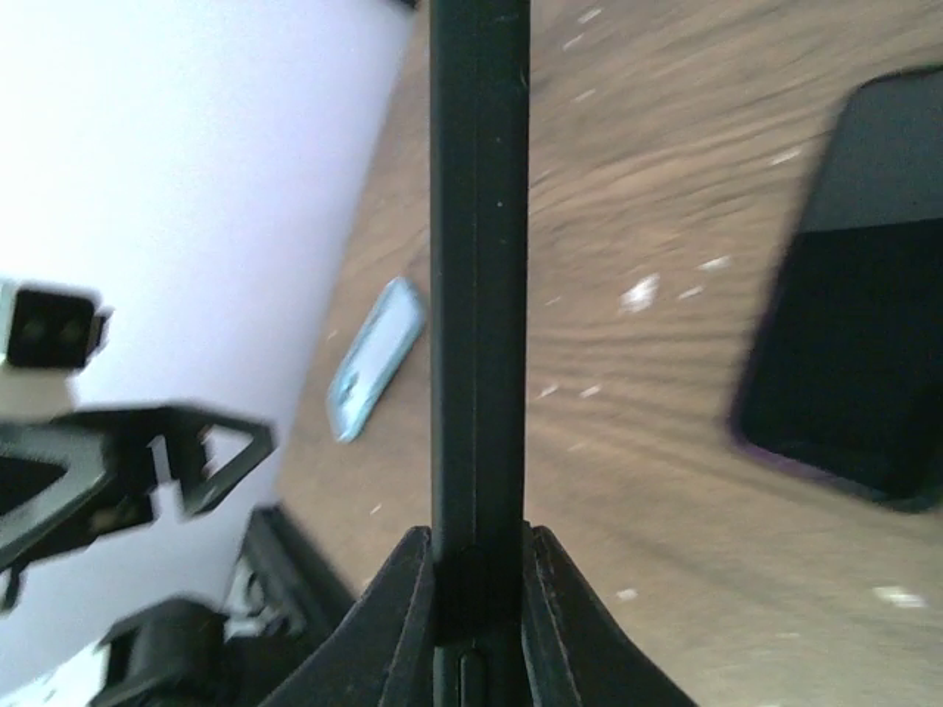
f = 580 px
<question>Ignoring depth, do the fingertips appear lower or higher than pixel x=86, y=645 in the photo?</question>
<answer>higher</answer>
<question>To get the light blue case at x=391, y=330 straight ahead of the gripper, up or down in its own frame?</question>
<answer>down</answer>
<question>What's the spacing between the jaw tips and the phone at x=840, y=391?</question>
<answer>16.2 centimetres</answer>
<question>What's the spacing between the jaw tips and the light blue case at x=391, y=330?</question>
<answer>44.3 centimetres</answer>
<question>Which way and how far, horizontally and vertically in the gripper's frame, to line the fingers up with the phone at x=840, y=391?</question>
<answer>right by 12.5 centimetres; down by 2.3 centimetres</answer>
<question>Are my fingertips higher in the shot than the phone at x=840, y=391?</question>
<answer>no</answer>
